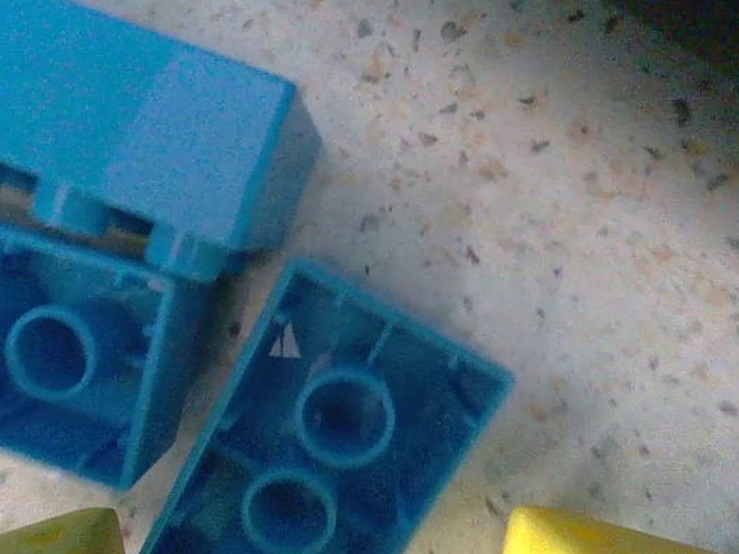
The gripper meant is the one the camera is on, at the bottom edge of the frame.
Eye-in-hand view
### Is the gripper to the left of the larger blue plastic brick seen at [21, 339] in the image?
Nope.

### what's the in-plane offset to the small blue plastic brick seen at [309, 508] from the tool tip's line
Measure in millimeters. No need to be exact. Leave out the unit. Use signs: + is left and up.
[1, 12]

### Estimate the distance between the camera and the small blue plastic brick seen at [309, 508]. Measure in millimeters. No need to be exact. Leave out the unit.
82

